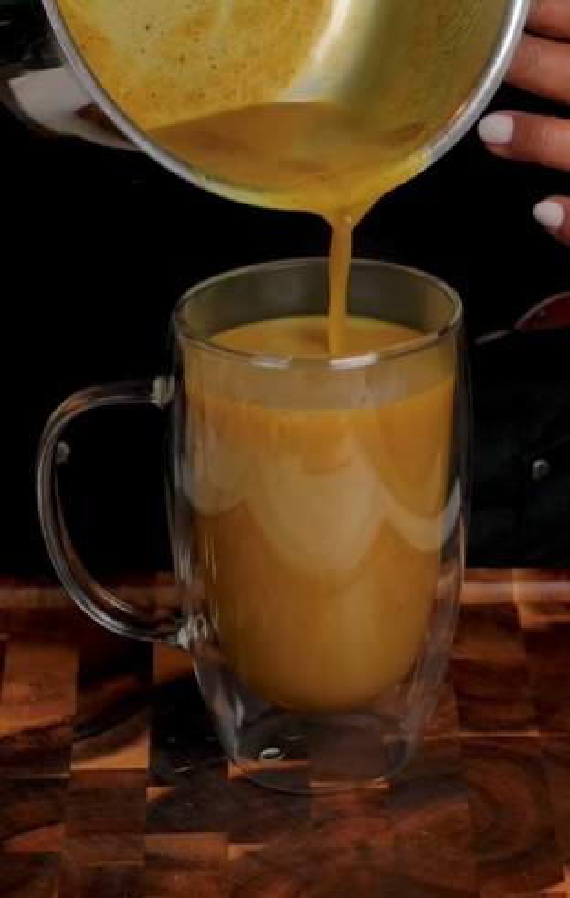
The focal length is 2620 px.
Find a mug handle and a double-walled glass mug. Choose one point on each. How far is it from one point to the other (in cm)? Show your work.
Mug handle: at (59, 530), depth ≈ 76.3 cm
Double-walled glass mug: at (304, 522), depth ≈ 73.3 cm
Offset across the image ≈ 7.1 cm
Depth offset = 76.3 − 73.3 = 3.0 cm
Distance = √(offset across the image² + depth offset²) = √(7.1² + 3.0²) = 7.7 cm
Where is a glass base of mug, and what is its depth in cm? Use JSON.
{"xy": [306, 738], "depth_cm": 78.4}
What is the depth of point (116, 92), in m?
0.73
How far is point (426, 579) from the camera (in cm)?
76.5
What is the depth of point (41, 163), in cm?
87.3
